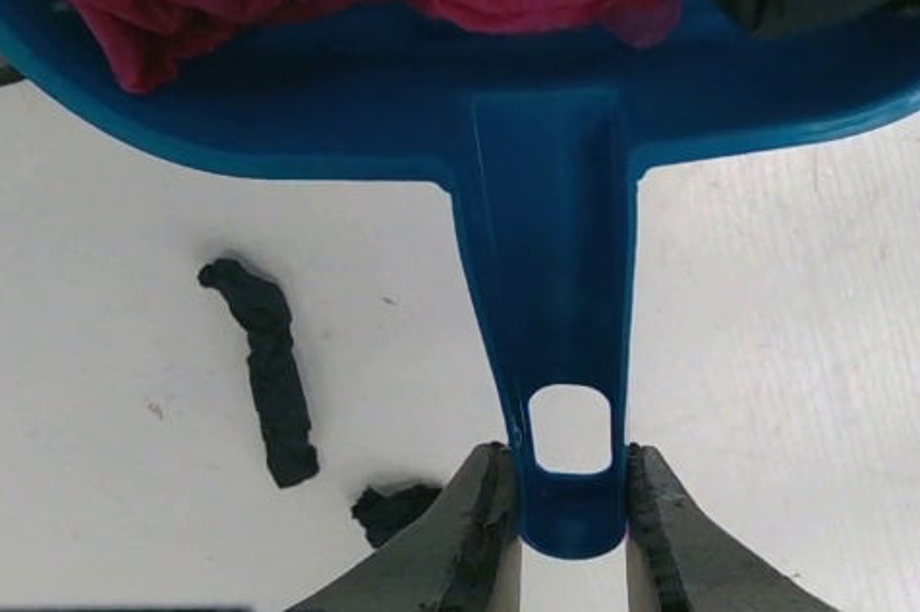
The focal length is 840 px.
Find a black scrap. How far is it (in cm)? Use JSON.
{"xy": [254, 296], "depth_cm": 37.9}
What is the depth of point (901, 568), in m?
0.43
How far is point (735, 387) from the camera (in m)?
0.40
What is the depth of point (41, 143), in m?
0.38
